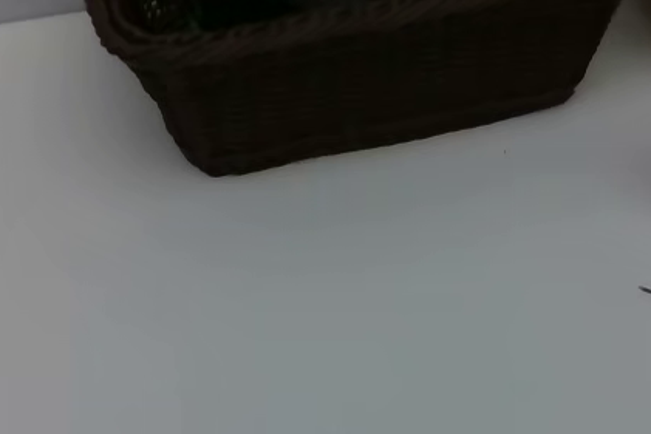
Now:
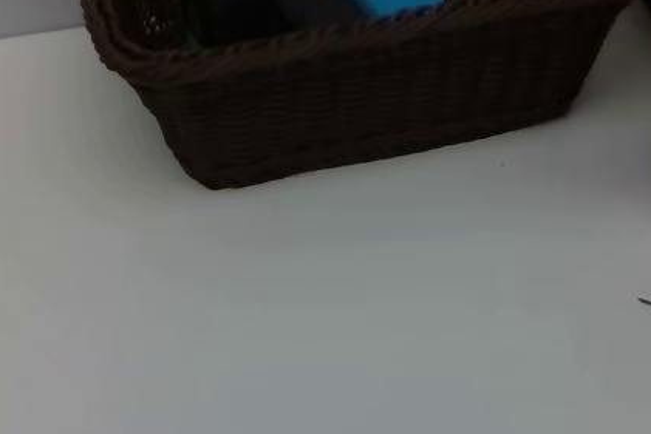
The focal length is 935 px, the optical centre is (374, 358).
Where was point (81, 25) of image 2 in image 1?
[83, 8]
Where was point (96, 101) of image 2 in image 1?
[98, 85]
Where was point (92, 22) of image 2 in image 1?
[92, 5]
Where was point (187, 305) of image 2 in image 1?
[188, 291]
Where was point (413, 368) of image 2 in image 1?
[414, 355]
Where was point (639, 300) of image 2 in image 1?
[640, 288]
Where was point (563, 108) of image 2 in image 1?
[568, 93]
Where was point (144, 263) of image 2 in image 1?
[145, 249]
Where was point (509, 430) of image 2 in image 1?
[509, 418]
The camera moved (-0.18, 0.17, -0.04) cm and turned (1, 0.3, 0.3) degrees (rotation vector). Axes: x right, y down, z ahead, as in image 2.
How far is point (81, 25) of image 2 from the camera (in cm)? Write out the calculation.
Match in image 1: (83, 8)
Lens distortion: small
Without the rotation = (83, 8) rotated by (-1, -0.3, -0.3) degrees = (78, 27)
Parallax in x = 78 - 81 = -3 px, too small to triangulate
Depth ≈ 62.6 cm
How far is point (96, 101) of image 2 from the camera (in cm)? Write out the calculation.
Match in image 1: (98, 85)
Lens distortion: small
Without the rotation = (98, 85) rotated by (-1, -0.3, -0.3) degrees = (93, 104)
Parallax in x = 93 - 96 = -3 px, too small to triangulate
Depth ≈ 58.0 cm
